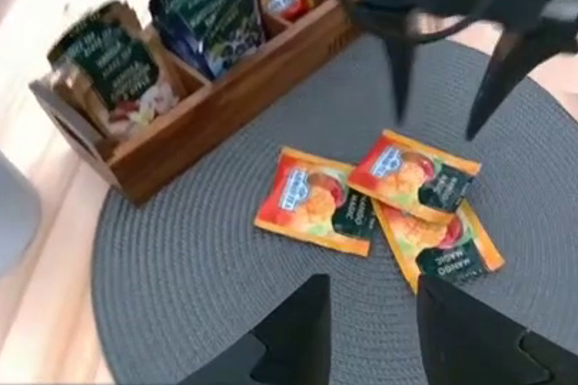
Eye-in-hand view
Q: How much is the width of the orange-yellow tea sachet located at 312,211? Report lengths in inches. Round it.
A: 3 in
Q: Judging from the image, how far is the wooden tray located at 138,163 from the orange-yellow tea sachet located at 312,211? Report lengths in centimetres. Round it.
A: 11 cm
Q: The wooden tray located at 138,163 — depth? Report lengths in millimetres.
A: 283 mm
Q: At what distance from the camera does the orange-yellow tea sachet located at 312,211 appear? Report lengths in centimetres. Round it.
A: 31 cm
